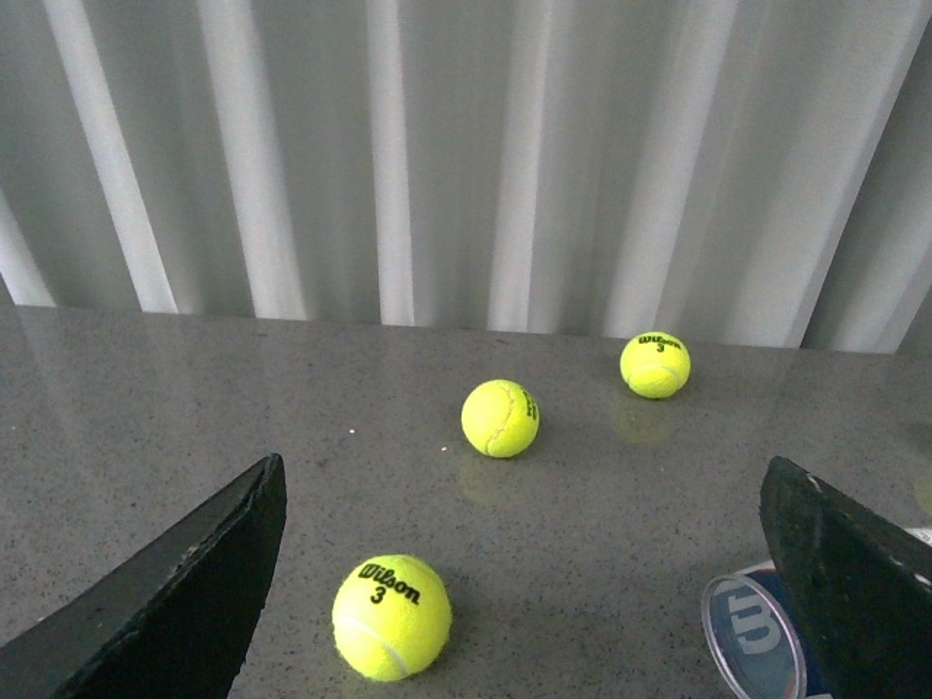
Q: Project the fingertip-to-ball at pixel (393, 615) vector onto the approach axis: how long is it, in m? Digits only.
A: 0.122
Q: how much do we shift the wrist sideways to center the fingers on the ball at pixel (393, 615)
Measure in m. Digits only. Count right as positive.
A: -0.047
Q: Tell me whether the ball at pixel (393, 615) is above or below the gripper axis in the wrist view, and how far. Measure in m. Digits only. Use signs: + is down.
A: +0.204
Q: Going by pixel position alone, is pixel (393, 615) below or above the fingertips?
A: below
